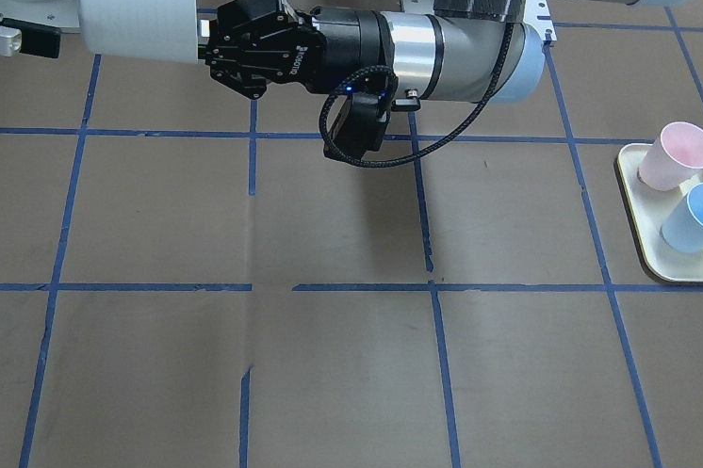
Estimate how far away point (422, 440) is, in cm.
76.8
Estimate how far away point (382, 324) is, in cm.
83.6
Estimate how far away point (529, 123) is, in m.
1.00
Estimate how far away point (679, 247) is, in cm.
89.7
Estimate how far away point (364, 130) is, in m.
0.53
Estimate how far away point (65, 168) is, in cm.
92.9
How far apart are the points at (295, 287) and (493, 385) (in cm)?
27.2
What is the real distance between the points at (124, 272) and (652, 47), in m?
0.92
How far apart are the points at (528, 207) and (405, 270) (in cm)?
21.0
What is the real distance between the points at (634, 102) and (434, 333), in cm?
52.1
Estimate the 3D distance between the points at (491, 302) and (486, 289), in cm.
1.8
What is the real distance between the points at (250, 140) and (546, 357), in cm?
49.7
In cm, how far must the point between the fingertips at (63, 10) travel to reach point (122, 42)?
5.0
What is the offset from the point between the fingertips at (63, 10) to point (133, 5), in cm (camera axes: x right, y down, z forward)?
5.6, 0.0, -1.5
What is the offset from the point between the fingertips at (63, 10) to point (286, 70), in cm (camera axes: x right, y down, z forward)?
16.4, 3.0, 7.9
